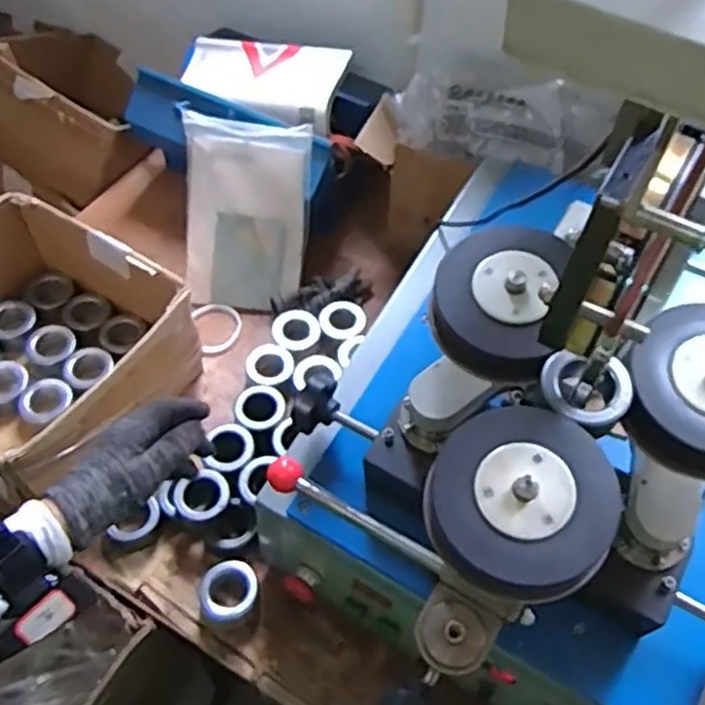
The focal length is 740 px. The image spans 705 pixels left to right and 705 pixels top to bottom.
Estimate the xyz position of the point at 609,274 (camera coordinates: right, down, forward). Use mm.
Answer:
(183, -56, 531)

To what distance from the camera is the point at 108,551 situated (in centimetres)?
91.0

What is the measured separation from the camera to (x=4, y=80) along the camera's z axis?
48.55 inches

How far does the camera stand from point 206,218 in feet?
3.61

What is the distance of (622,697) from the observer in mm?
653

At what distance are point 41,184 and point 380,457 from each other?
3.012ft

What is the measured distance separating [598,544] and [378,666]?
431mm

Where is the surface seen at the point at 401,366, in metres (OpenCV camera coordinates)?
(0.054, 0.016, 0.824)

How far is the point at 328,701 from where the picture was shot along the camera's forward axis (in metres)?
0.83

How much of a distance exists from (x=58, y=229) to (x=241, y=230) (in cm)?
25.1

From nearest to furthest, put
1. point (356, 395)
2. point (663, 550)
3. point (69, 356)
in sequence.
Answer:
point (663, 550)
point (356, 395)
point (69, 356)

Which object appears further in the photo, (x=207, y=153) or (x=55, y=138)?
(x=55, y=138)

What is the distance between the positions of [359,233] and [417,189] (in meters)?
0.16

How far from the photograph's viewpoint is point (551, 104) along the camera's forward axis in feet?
3.33

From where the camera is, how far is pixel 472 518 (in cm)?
53.2

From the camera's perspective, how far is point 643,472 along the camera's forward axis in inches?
25.00

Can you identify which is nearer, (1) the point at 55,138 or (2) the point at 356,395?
(2) the point at 356,395

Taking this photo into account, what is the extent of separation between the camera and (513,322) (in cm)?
60.5

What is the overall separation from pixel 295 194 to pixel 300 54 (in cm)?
23.2

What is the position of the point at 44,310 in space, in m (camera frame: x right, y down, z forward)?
(-0.441, -0.061, 1.064)

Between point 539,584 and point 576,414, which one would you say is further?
point 576,414

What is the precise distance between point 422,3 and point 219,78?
1.157 feet

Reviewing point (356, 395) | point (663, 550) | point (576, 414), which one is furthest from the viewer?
point (356, 395)
